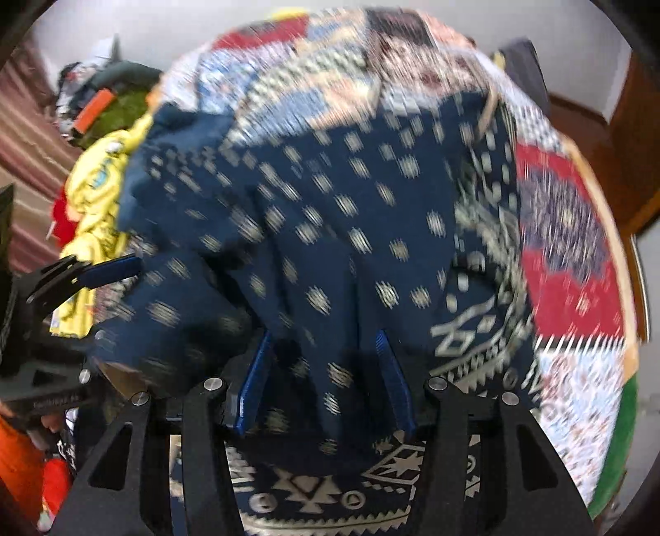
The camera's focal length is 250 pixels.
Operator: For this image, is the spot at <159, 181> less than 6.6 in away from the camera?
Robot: no
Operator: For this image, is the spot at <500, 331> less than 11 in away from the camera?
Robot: yes
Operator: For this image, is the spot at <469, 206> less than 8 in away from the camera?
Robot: yes
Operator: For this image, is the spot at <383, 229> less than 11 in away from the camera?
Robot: yes
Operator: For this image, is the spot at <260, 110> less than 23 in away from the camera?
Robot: yes
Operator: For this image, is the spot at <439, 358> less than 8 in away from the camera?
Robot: yes
